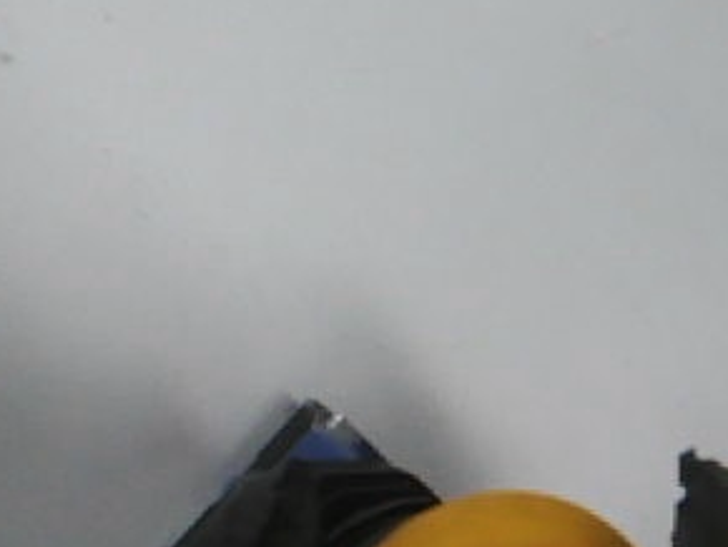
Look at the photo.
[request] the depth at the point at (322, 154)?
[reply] 0.185 m
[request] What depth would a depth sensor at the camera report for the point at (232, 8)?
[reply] 0.181 m
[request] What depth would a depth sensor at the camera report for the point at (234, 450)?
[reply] 0.179 m
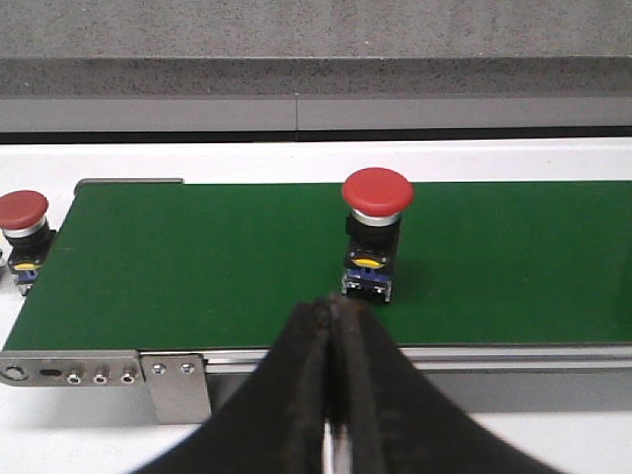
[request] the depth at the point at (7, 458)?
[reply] 0.347 m
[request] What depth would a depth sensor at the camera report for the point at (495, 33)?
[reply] 0.559 m
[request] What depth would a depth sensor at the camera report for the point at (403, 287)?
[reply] 0.354 m
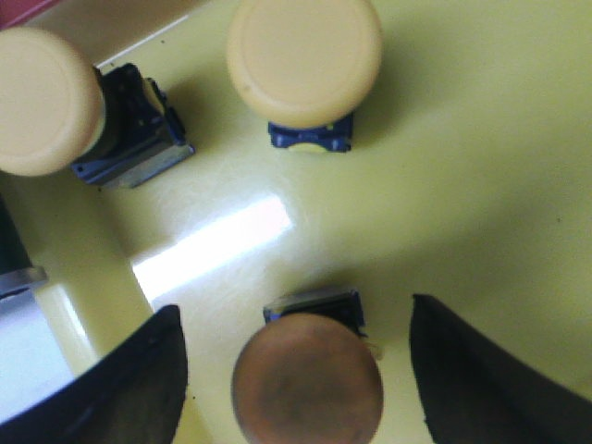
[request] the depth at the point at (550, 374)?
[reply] 0.179 m
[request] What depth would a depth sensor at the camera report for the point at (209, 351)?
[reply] 0.195 m
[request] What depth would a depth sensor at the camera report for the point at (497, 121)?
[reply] 0.182 m
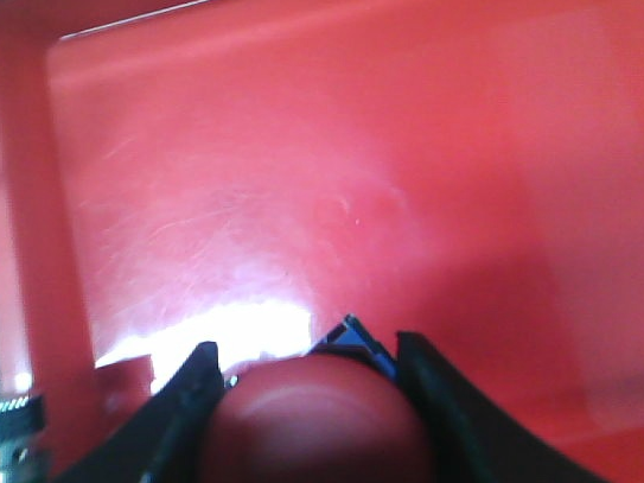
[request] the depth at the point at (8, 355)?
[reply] 0.224 m
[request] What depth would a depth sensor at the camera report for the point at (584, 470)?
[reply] 0.072 m
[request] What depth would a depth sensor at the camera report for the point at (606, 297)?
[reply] 0.242 m
